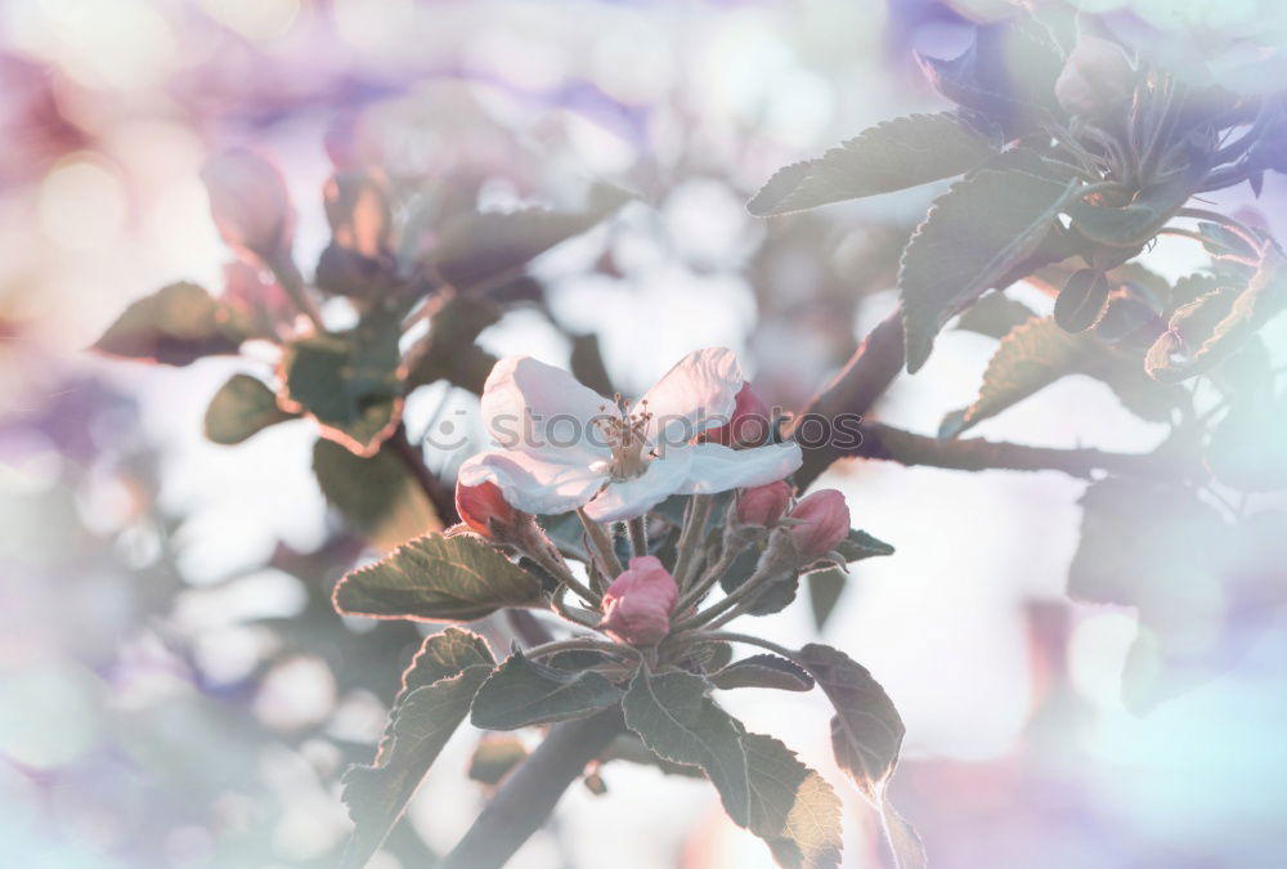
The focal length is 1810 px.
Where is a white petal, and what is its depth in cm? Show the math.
Location: (533, 479)
Endpoints: (461, 466), (597, 491)
Apparent size = √((597 - 461)² + (491 - 466)²) = 138 px
Real size ≈ 1.6 cm
Depth = focal length · real size / apparent size = 1810 · 1.6 / 138 = 21.0 cm
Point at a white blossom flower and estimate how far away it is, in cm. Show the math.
Location: (617, 440)
Endpoints: (462, 466), (797, 446)
Apparent size = √((797 - 462)² + (466 - 446)²) = 336 px
Real size ≈ 4.1 cm
Depth = focal length · real size / apparent size = 1810 · 4.1 / 336 = 22.1 cm
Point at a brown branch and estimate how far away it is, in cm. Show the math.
Location: (1013, 456)
Endpoints: (848, 451), (1203, 474)
Apparent size = √((1203 - 848)² + (474 - 451)²) = 356 px
Real size ≈ 4.7 cm
Depth = focal length · real size / apparent size = 1810 · 4.7 / 356 = 23.9 cm
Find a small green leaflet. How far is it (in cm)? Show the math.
Location: (875, 164)
Endpoints: (747, 205), (981, 135)
Apparent size = √((981 - 747)² + (205 - 135)²) = 244 px
Real size ≈ 2.8 cm
Depth = focal length · real size / apparent size = 1810 · 2.8 / 244 = 20.8 cm
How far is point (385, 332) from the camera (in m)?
0.290
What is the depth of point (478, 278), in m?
0.299
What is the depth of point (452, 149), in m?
0.349
